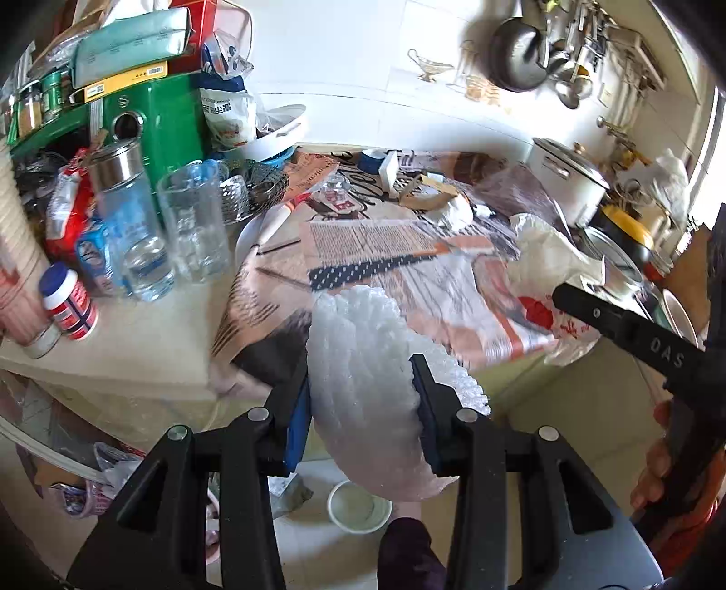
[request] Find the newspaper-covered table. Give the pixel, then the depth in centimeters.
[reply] (283,302), 30.1 cm
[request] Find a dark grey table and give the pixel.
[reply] not in view
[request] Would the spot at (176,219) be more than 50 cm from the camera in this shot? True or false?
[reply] false
